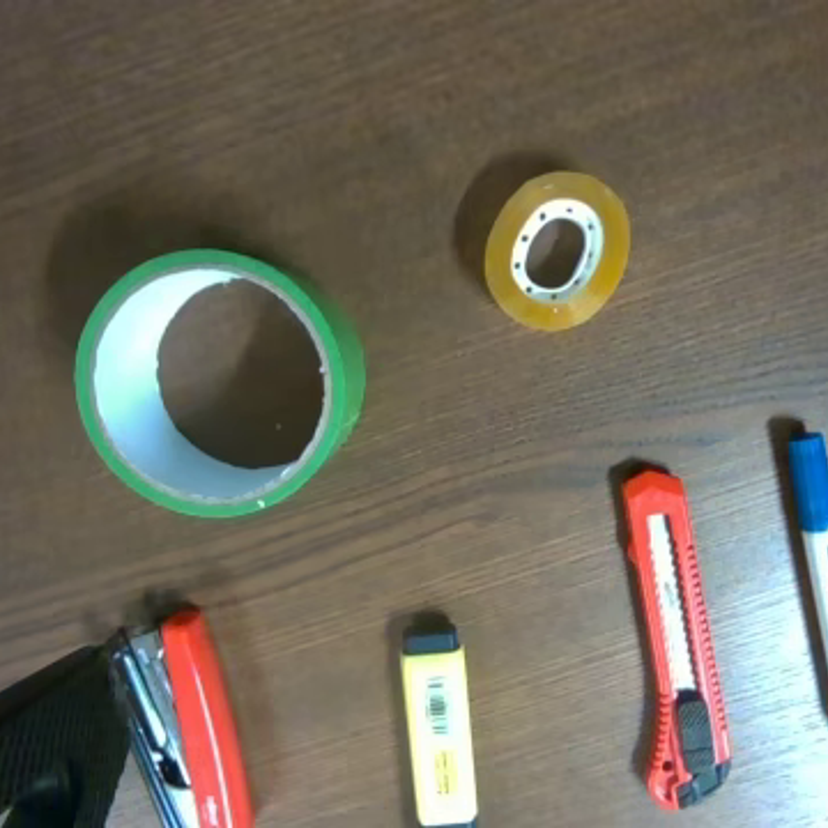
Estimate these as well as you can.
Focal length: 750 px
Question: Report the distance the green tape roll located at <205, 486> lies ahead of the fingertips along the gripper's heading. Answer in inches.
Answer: 6.1 in.

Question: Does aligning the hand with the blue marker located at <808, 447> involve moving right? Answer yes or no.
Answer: Yes.

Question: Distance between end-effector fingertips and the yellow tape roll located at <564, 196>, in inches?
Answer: 8.3 in.

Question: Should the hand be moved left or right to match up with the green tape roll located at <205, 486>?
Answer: Left.

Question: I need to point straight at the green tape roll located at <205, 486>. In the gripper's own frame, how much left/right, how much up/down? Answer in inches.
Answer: Left 4.0 in / down 2.4 in.

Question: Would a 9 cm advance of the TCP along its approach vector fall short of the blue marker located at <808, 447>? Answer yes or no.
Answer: Yes.

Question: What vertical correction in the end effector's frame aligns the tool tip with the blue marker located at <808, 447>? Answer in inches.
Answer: Down 2.5 in.

